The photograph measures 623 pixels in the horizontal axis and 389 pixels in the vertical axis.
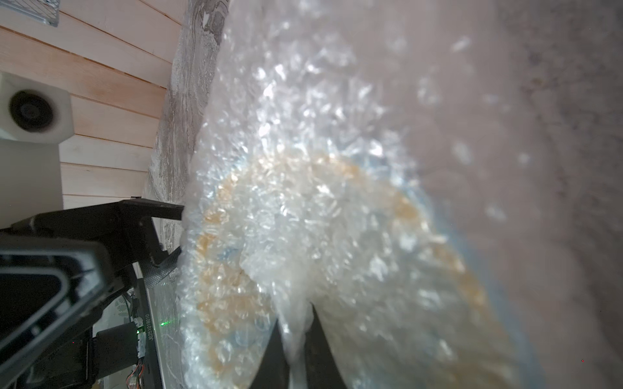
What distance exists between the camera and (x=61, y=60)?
338 mm

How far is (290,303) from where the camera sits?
0.300 ft

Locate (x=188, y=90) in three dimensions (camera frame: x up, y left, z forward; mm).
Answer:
(135, 157, 310)

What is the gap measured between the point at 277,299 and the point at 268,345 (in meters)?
0.027

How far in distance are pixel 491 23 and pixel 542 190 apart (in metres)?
0.061

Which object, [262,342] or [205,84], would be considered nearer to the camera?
[262,342]

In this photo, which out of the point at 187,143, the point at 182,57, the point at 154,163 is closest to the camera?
the point at 187,143

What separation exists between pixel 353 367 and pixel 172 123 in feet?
1.311

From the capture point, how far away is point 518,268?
7.6 centimetres

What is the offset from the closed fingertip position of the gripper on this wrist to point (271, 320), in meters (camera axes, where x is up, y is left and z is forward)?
(-0.012, 0.015, 0.018)

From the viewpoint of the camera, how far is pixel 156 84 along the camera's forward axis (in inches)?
16.92

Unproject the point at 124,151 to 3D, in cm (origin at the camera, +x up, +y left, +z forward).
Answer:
(7.9, 37.0, 46.3)

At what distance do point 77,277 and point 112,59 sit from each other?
429 mm

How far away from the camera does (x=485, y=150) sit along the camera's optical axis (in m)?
0.083

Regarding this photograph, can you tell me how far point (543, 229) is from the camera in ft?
0.238

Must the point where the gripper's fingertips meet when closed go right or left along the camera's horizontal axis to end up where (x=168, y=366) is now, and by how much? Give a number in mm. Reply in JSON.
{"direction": "left", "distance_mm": 184}

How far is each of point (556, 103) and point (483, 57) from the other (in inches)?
1.12

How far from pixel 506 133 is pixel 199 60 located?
0.328 meters

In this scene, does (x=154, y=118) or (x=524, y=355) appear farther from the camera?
(x=154, y=118)

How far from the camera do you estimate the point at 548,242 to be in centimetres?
7.2

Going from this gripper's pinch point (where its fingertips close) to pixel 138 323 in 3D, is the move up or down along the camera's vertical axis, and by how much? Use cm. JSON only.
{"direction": "down", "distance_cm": 16.1}

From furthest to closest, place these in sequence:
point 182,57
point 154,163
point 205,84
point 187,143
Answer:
point 154,163 > point 182,57 > point 187,143 > point 205,84

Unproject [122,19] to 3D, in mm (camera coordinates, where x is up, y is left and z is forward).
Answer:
(261, 286, 352)

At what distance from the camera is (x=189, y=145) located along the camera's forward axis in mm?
300

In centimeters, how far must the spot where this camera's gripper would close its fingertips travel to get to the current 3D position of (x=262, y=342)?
3.7

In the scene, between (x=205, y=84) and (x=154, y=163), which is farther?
(x=154, y=163)

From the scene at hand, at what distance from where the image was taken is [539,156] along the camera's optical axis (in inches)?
2.90
